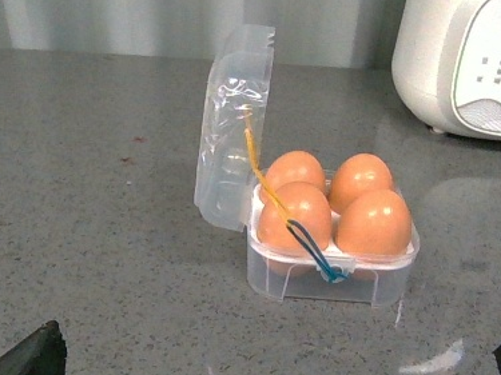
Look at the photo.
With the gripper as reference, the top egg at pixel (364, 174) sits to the right.
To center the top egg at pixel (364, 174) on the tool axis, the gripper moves 0.073 m to the right and 0.067 m down.
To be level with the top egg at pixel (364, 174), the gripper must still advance 0.229 m.
